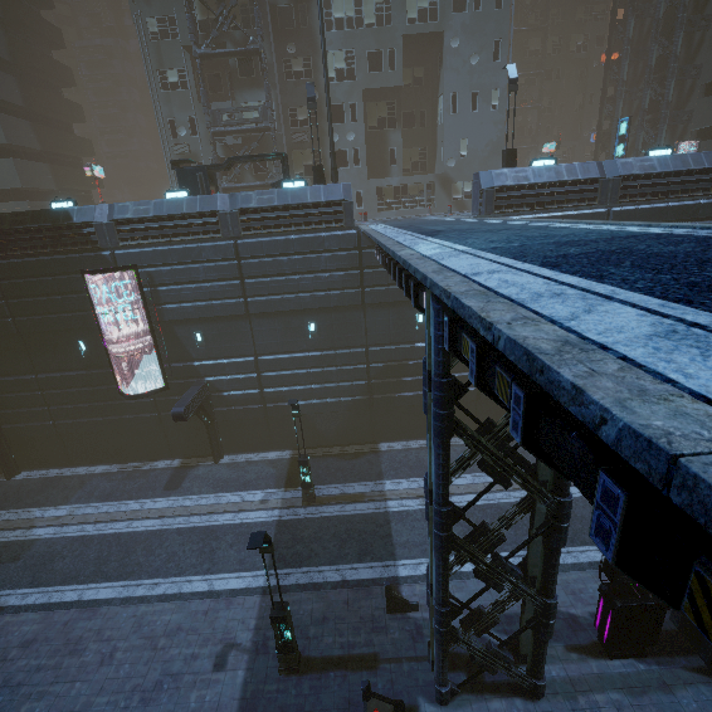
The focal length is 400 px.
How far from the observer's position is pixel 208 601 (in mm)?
14277

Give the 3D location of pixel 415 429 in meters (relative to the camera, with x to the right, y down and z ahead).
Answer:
(3.47, 4.35, 23.48)

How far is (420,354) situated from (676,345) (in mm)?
20079

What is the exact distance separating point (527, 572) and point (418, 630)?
4.64 metres

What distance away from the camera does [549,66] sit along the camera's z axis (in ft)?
169

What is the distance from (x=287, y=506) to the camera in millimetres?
18860

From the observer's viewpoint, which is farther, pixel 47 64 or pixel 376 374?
pixel 47 64

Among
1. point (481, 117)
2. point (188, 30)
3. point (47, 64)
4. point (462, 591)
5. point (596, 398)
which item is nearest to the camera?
point (596, 398)

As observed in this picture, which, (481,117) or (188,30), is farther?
(481,117)

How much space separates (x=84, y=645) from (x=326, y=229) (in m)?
18.9

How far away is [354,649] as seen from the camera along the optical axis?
40.4 feet

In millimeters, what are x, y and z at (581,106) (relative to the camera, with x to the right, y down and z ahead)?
(29312, -32354, 53978)

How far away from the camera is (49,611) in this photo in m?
14.3

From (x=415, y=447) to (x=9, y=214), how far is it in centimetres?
2387

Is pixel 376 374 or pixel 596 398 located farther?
pixel 376 374

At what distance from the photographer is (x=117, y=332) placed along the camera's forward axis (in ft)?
68.9

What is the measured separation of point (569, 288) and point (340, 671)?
13.4m

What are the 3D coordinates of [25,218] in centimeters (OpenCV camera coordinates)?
(-1604, -664, 1950)

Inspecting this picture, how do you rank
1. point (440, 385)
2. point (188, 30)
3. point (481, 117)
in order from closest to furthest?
point (440, 385) < point (188, 30) < point (481, 117)

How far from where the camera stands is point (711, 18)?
101 ft

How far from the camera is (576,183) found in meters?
19.8

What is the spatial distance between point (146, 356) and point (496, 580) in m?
19.7

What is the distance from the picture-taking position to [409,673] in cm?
1157
